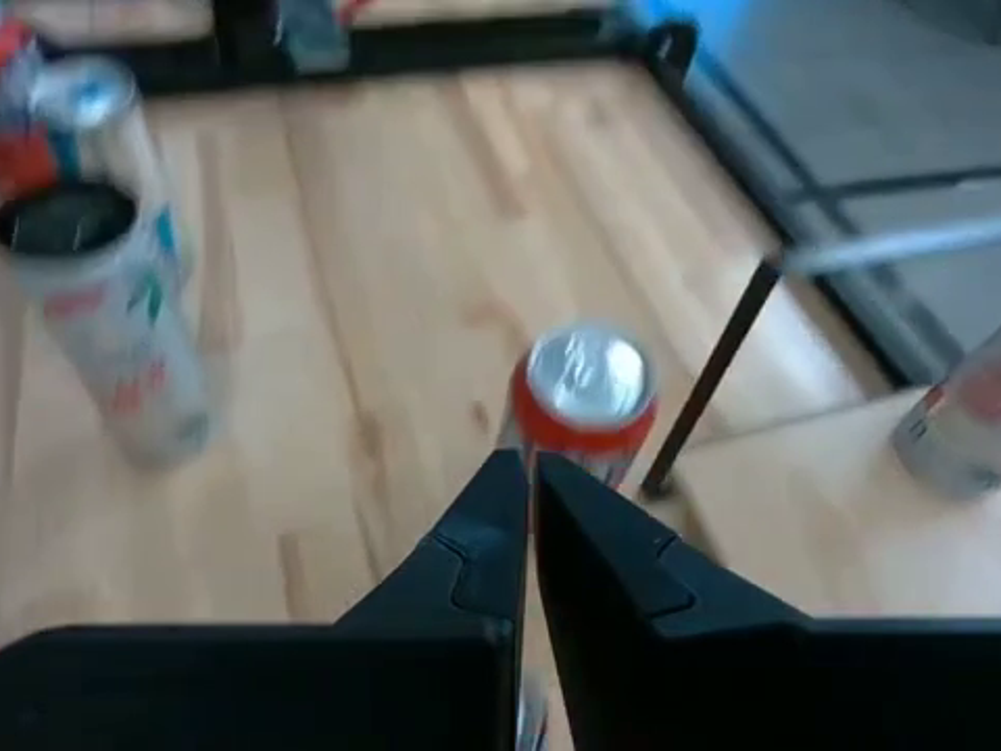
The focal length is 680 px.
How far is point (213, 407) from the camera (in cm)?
39.8
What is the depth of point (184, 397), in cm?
34.3
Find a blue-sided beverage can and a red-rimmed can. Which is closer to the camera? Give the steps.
Blue-sided beverage can: pixel (86, 103), depth ≈ 34.8 cm
Red-rimmed can: pixel (580, 416), depth ≈ 27.3 cm
Depths: 27.3 < 34.8
Closer: red-rimmed can
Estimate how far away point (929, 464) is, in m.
0.35
